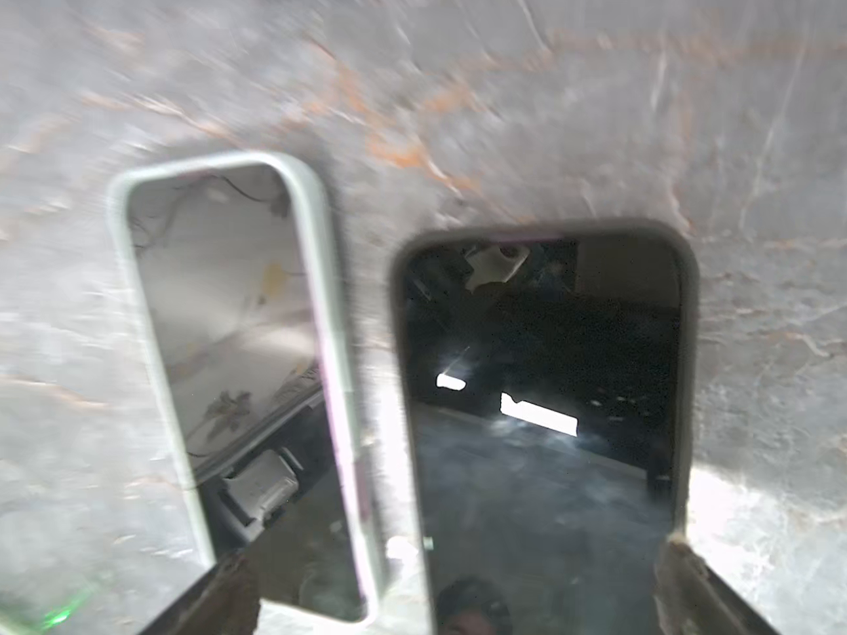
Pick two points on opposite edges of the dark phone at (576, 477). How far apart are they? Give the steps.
Physical size ≈ 7.4 cm
Opposite edges: (417, 480), (685, 475)
Apparent size = √((685 − 417)² + (480 − 475)²) = 268 px
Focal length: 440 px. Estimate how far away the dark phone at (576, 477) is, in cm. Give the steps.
Depth = focal length × physical size / apparent size = 440 × 7.4 / 268 = 12.1 cm
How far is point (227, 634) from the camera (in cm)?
8.3
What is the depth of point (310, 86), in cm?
12.2
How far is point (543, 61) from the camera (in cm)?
10.3
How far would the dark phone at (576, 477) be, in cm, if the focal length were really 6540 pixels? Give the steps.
Depth = focal length × physical size / apparent size = 6540 × 7.4 / 268 = 180.6 cm
